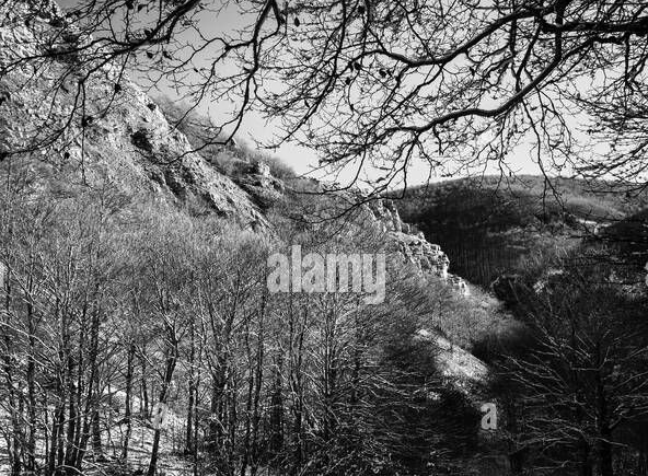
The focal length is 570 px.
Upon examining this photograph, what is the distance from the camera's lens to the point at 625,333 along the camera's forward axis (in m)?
21.3

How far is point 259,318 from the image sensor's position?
18629mm

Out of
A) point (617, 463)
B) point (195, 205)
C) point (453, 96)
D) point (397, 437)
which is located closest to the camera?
point (453, 96)

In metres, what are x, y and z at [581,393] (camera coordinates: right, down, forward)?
(9.83, 6.03, 20.93)

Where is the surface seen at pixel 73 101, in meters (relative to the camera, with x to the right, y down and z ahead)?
(-1.54, -0.80, 3.70)

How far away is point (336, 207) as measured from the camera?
14.8ft

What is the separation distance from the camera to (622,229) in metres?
4.58

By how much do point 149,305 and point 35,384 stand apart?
731 cm

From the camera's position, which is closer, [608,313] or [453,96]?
[453,96]

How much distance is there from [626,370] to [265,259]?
573 inches

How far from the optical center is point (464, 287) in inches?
2033

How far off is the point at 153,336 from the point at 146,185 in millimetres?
23231

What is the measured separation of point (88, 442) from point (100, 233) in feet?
24.3

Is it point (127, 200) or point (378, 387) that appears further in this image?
point (127, 200)

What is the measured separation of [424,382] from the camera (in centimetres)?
2322

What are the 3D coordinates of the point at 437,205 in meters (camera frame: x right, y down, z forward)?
(1.41, -0.34, 7.17)

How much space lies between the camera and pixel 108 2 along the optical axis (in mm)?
3754

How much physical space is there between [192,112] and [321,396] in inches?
605

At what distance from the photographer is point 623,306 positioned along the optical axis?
2058 centimetres

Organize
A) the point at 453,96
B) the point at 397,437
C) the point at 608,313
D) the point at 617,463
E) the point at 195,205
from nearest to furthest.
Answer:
the point at 453,96 < the point at 397,437 < the point at 608,313 < the point at 617,463 < the point at 195,205

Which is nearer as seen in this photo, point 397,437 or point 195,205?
point 397,437

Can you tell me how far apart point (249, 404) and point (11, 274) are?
25.4ft

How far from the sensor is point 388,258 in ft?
73.0
